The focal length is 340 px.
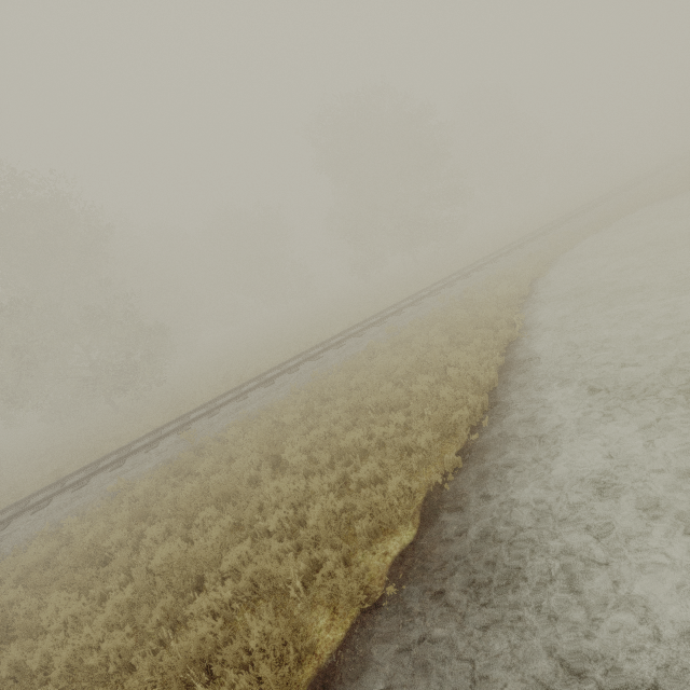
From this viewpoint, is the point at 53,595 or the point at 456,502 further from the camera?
the point at 53,595

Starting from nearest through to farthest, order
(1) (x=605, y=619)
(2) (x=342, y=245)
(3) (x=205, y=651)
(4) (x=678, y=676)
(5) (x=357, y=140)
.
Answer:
1. (4) (x=678, y=676)
2. (1) (x=605, y=619)
3. (3) (x=205, y=651)
4. (5) (x=357, y=140)
5. (2) (x=342, y=245)

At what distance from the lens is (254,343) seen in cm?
3081

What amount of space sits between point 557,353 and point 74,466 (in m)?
21.5

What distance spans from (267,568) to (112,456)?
1215 cm

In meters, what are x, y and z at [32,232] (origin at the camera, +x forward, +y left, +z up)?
(20.34, 18.40, 6.64)

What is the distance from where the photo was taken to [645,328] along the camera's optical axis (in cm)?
877

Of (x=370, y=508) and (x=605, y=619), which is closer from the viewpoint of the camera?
(x=605, y=619)

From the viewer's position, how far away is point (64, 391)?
32438 mm

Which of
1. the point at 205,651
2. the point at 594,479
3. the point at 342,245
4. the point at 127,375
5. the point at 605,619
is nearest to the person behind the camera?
the point at 605,619

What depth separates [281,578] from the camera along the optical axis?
5.20m

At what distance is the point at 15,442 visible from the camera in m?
34.3

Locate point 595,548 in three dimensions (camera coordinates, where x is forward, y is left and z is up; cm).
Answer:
(434, -315, -256)

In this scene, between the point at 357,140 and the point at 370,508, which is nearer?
the point at 370,508

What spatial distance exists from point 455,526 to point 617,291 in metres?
10.7

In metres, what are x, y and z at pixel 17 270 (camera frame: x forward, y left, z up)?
(23.42, 22.21, 5.09)

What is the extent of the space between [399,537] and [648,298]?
34.5 feet

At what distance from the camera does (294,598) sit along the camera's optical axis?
17.0ft

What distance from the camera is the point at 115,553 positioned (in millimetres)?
7711

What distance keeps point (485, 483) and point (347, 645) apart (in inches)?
125
